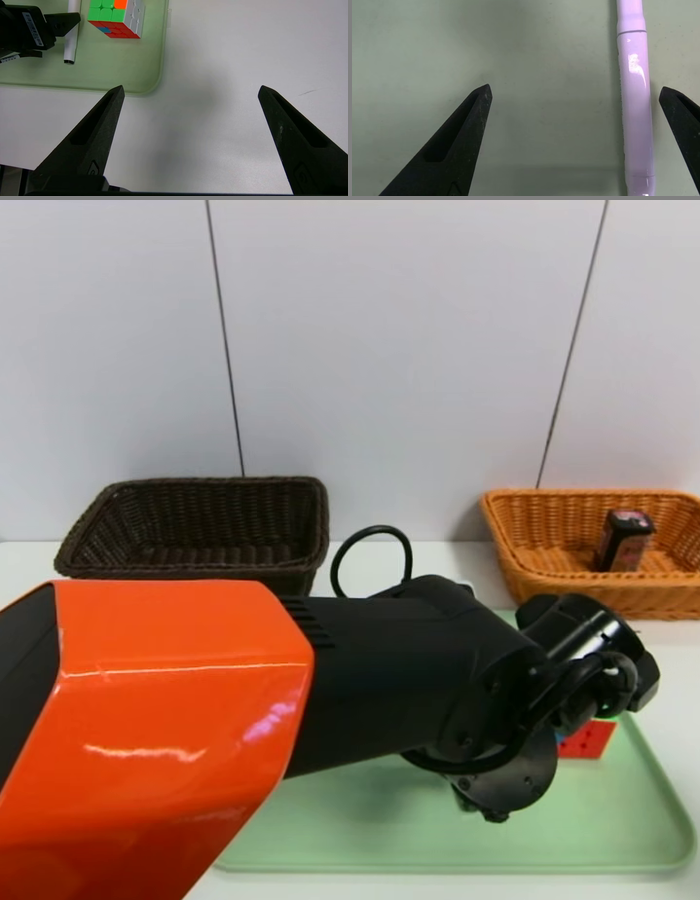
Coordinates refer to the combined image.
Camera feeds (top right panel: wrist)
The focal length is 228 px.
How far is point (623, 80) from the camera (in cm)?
12.9
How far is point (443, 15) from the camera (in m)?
0.15
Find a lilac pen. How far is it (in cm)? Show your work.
Location: (635, 112)
Edges: (621, 96), (650, 94)
Size in the image = sqrt((650 - 621)**2 + (96 - 94)**2) = 29 px
Actual size ~ 1.5 cm
Distance from the camera = focal length * actual size / size in the image = 228 * 1.5 / 29 = 11.8 cm
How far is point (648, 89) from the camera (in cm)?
12.5
